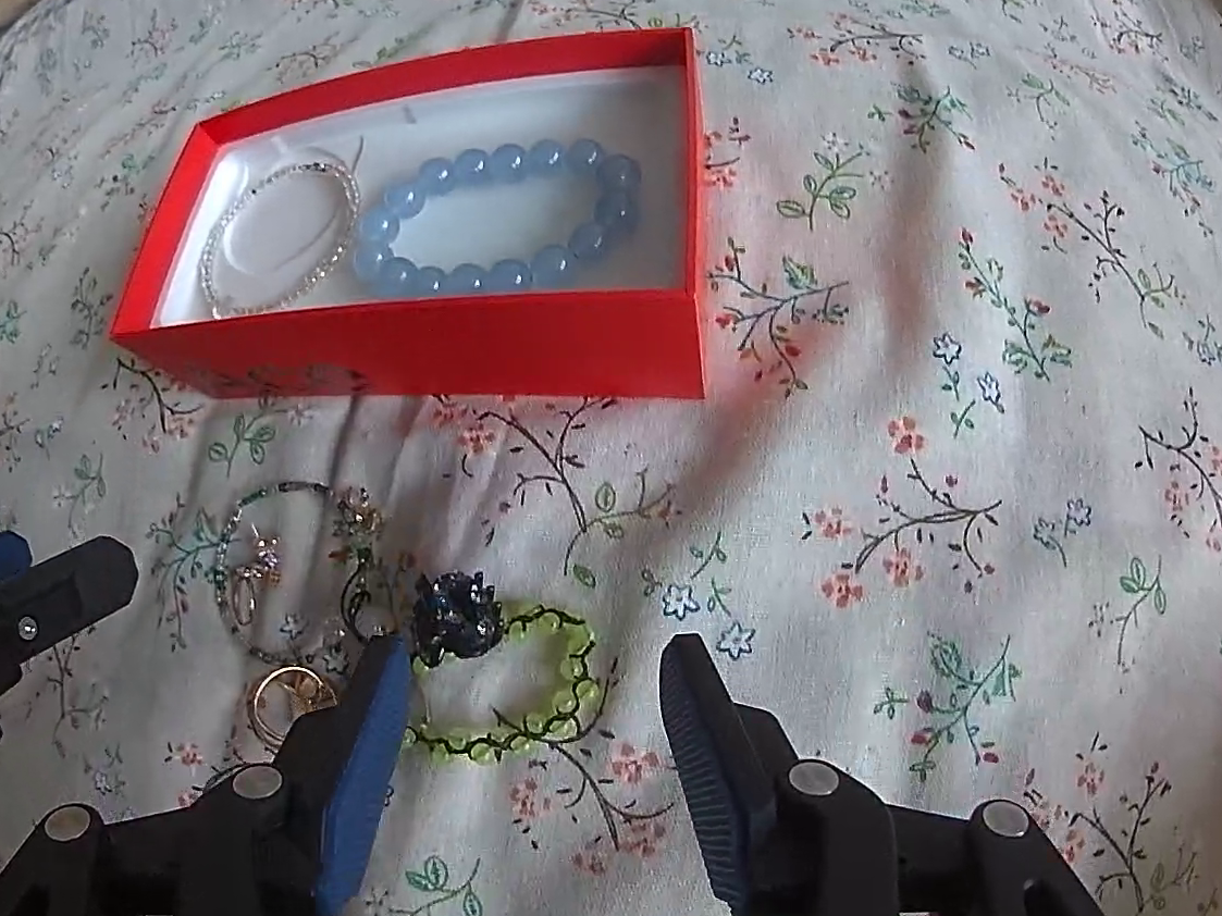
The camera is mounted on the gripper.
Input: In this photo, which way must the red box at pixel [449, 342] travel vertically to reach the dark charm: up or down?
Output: down
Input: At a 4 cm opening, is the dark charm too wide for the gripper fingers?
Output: Nope.
